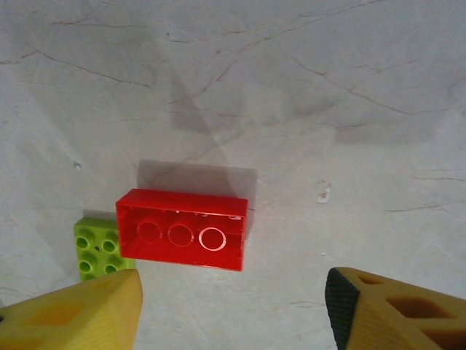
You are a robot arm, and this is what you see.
Question: Need depth of the lime-green brick from the camera.
Answer: The z-distance from the camera to the lime-green brick is 0.162m.

Question: How far do I need to slide sideways to line up with the lime-green brick?
Answer: Centering the tool tip on the lime-green brick calls for a sideways translation of 0.077m left.

